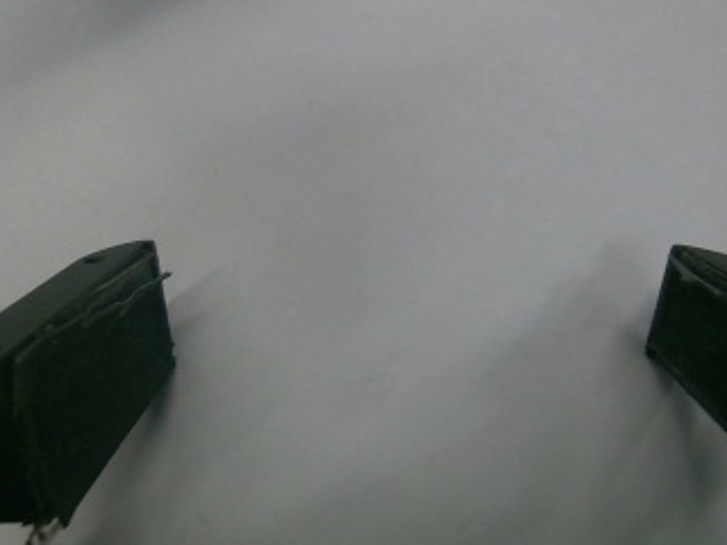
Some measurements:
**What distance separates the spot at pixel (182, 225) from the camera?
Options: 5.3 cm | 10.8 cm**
10.8 cm

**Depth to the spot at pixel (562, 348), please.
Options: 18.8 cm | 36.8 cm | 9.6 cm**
9.6 cm

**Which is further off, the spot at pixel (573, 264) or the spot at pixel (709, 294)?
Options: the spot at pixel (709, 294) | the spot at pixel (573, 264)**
the spot at pixel (573, 264)

